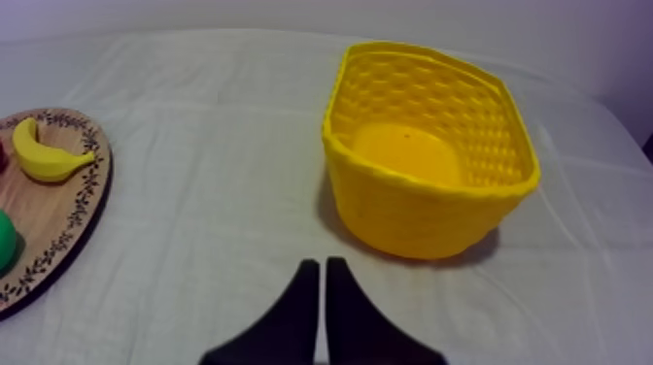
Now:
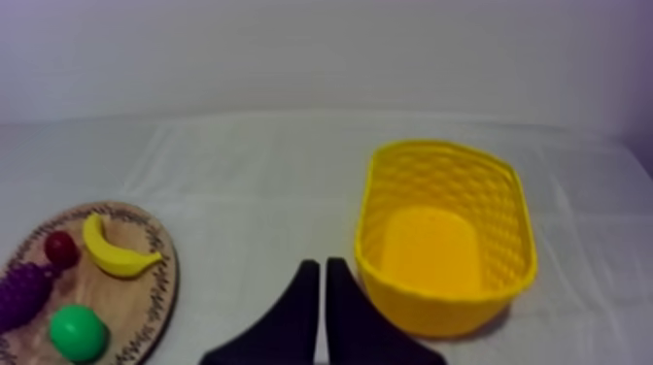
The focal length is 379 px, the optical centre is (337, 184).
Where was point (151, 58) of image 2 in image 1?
out of view
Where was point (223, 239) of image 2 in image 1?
[168, 143]
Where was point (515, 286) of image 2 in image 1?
[520, 186]
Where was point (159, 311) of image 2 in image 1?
[82, 215]
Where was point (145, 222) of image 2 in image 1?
[83, 126]
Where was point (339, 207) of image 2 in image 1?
[303, 117]
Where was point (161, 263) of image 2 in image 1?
[93, 165]
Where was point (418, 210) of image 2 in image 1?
[391, 127]
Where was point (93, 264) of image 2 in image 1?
[20, 170]
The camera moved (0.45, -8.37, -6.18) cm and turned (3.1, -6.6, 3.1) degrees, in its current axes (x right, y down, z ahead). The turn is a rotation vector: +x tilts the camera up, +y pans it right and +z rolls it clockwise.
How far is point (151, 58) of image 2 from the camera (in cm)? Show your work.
Same point in image 1: out of view, so can't triangulate
Depth ≈ 60.2 cm
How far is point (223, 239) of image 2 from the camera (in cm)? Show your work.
Same point in image 1: (168, 143)
Lens distortion: too large to triangulate
Depth ≈ 45.5 cm
